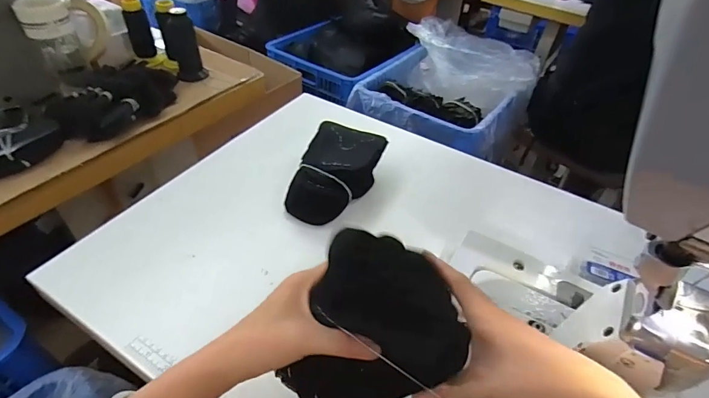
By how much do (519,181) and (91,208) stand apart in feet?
2.567

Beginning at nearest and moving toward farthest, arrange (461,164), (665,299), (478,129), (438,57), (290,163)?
(665,299) < (290,163) < (461,164) < (478,129) < (438,57)

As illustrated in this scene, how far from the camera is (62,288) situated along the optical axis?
43.3cm

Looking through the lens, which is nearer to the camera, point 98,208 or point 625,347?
point 625,347

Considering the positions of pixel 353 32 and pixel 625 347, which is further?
pixel 353 32

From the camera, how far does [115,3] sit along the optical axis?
31.33 inches

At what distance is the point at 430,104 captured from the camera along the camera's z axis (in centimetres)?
118.4

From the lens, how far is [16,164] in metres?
0.537

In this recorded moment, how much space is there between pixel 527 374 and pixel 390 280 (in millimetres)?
119

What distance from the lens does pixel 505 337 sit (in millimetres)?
288

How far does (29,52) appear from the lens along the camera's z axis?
2.182 ft

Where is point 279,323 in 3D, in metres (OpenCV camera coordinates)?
(-0.056, 0.094, 0.296)

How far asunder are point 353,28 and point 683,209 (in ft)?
4.855

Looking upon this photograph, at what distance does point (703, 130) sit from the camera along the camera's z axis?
0.162m

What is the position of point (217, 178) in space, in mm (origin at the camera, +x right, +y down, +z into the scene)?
(-197, -30, 564)

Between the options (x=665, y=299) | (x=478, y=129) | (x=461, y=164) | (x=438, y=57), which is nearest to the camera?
(x=665, y=299)

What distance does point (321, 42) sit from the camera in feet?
4.573

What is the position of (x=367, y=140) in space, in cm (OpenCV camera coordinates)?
(1.9, -8.8, 58.9)

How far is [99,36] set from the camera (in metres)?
0.732

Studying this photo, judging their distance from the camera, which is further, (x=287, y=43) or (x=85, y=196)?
(x=287, y=43)

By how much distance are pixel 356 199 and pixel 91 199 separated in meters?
0.522

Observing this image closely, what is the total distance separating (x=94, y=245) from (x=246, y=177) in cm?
20.5

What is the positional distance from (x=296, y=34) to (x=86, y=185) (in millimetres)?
1022
